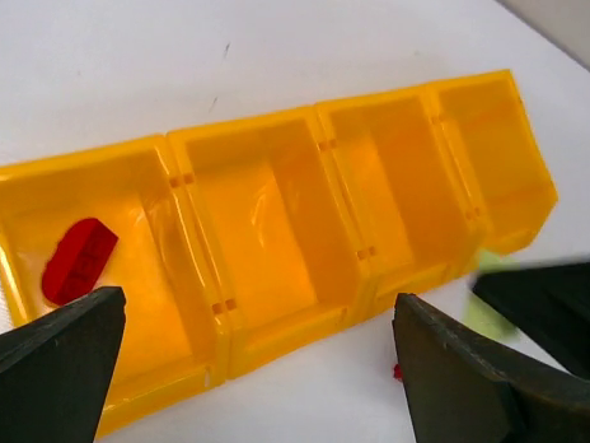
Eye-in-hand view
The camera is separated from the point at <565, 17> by 63.6 cm.
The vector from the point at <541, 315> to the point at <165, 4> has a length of 38.1 cm.
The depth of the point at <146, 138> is 32.3 cm.
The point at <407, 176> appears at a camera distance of 48.0 cm.
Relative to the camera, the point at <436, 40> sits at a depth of 58.1 cm.
